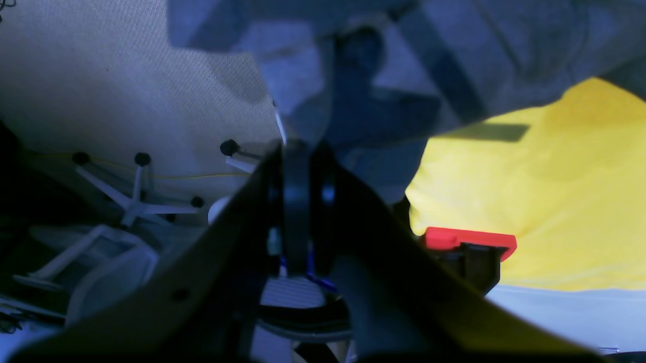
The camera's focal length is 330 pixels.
Not the pixel distance, the real one: how far is the point at column 639, row 254 from the point at column 616, row 336? 19.2 centimetres
Can you estimate how far the point at column 590, row 260 is from the point at column 615, row 343? 21.3 centimetres
In terms of distance to the camera, which is greater: the point at column 590, row 260 or the point at column 616, row 336? the point at column 616, row 336
Distance of the point at column 615, row 343 from the lens? 36.4 centimetres
how far away is the point at column 576, row 198 from the camera in this shot 19.1 centimetres
